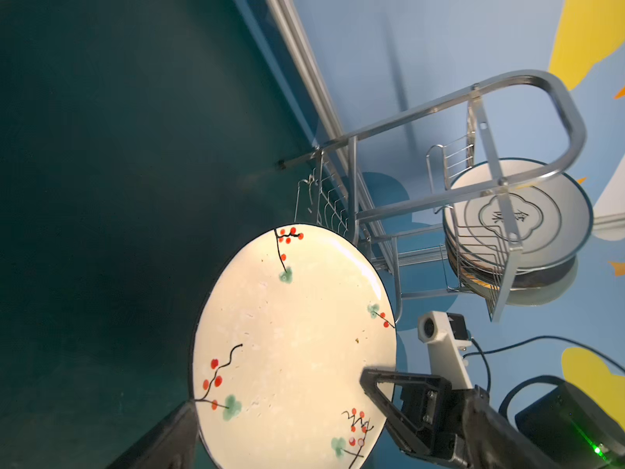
Query: Compute the depth of pixel (31, 56) in camera coordinates. Give it in millimeters. Reply in plain English.
Result: Roughly 211 millimeters from the viewpoint.
Query: Depth estimate for pixel (129, 119), please. Give it in millimeters. Reply in plain English.
Result: Roughly 261 millimeters from the viewpoint.
Query: How far away from the viewer does pixel (195, 207) sit? Give it in millimeters. Reply in plain English.
Result: Estimated at 305 millimeters.
Query: Pixel (58, 65) is how far from the camera? Give it in millimeters. Reply in plain English.
Result: Depth: 223 millimeters.
Query: What's the camera depth reading for pixel (479, 256)? Give it in millimeters. Reply in plain English.
Result: That's 371 millimeters.
